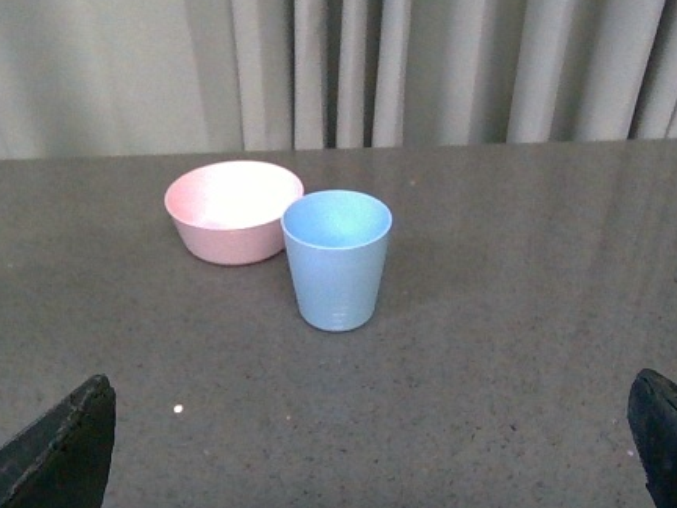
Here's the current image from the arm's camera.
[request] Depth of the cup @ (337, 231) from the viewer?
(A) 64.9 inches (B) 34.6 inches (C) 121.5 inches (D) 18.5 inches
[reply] (D) 18.5 inches
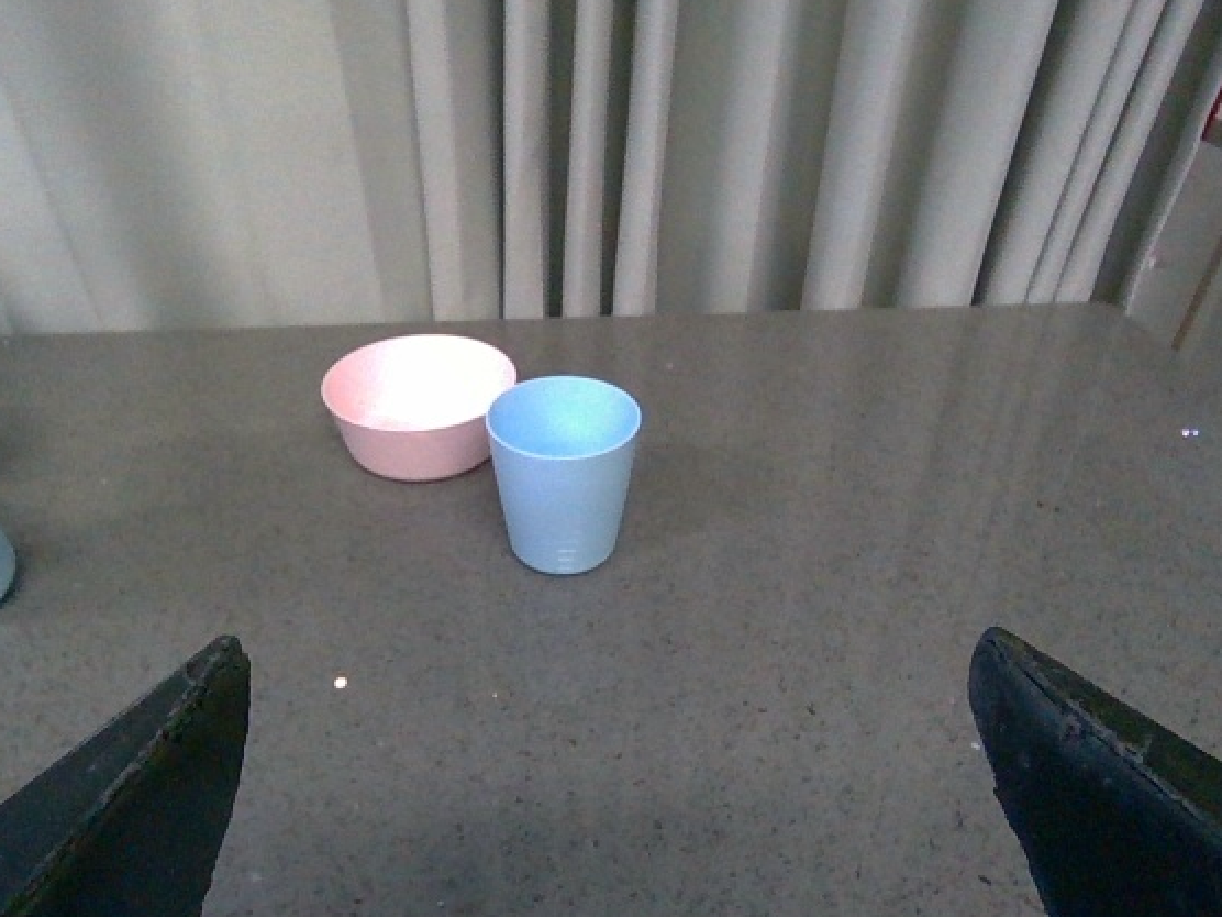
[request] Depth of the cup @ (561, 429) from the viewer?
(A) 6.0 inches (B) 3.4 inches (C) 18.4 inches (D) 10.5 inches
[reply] (C) 18.4 inches
